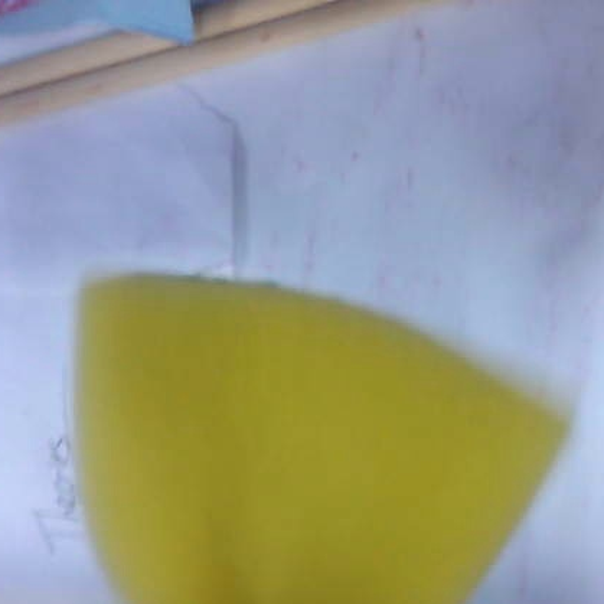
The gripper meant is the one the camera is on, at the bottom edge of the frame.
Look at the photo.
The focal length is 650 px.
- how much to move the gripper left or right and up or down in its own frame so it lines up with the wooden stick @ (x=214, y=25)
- Go 1.0 inches to the left and 2.6 inches up.
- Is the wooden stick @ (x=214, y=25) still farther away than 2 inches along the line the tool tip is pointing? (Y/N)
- Y
